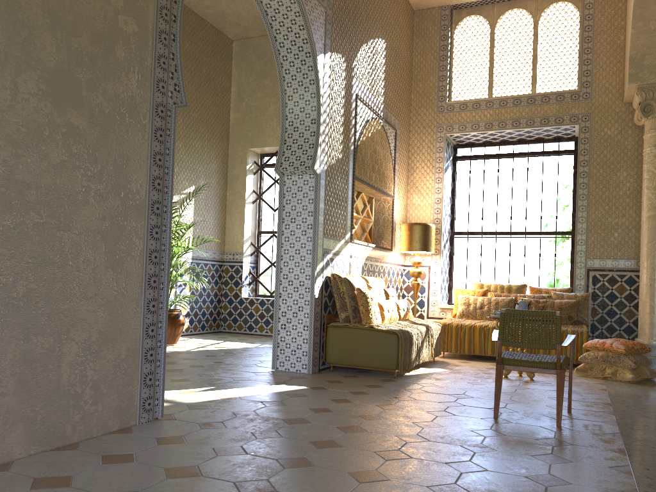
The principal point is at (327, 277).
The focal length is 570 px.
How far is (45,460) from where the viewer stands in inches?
166

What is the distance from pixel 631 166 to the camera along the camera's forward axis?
11.5 m

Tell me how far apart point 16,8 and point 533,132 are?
1099cm

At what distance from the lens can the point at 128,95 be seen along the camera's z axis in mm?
5110

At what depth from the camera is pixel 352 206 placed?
400 inches

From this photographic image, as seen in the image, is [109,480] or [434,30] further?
[434,30]

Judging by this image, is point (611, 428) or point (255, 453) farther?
point (611, 428)

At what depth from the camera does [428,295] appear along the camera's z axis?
13.1m

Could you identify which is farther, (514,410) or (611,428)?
(514,410)

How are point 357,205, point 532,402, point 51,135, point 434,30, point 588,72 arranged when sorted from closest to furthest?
point 51,135, point 532,402, point 357,205, point 588,72, point 434,30

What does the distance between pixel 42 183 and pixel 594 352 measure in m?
8.80

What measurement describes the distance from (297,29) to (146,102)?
392 cm

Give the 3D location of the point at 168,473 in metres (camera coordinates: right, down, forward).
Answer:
(-1.14, 1.39, 4.05)

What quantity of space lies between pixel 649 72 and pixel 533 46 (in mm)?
2854

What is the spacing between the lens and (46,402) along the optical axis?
14.5 feet

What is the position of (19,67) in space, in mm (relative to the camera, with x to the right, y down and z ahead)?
(-2240, -1525, 4118)

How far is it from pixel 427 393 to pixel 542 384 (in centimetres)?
222

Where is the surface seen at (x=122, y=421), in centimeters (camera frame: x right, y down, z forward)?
(-187, 131, 516)

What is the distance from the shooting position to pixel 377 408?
649 centimetres

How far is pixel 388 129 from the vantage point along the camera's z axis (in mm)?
11964

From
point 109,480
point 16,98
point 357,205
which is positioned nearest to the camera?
point 109,480

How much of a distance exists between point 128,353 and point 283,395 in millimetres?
2350

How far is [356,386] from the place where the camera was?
25.8ft
